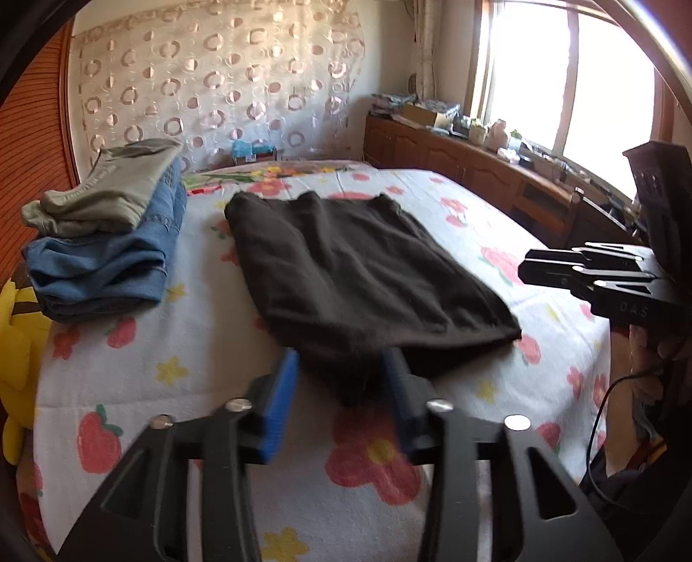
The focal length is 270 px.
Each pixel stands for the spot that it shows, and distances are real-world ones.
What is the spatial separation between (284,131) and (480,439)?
2098 mm

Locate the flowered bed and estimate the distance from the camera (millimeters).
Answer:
(497, 248), 307 millimeters

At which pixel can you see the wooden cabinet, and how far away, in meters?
(467,160), 1.251 meters

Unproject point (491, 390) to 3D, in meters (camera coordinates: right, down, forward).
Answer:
(0.109, 0.070, 0.161)

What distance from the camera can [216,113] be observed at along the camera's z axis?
1.404 m

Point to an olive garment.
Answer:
[108,189]

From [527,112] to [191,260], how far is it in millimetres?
1961

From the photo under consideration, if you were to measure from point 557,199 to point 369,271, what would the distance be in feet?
3.982

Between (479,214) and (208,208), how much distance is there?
16.00 inches

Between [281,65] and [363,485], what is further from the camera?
[281,65]

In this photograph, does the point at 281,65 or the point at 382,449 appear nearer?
the point at 382,449

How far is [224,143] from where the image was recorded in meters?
1.585

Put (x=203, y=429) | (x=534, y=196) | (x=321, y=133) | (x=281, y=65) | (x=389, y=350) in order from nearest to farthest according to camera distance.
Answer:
(x=203, y=429)
(x=389, y=350)
(x=534, y=196)
(x=281, y=65)
(x=321, y=133)

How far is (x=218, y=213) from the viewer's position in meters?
0.303

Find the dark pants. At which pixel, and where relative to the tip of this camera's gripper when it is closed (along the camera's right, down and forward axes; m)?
(358, 267), offset (0.016, -0.055, 0.092)

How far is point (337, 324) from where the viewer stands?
0.508 feet

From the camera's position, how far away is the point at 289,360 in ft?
0.348

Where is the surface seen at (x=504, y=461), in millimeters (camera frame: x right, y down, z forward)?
(47, 48, 54)

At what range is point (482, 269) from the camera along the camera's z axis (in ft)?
0.877

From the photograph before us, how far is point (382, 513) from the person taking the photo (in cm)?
10.1

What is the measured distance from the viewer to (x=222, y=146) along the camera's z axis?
5.196 ft
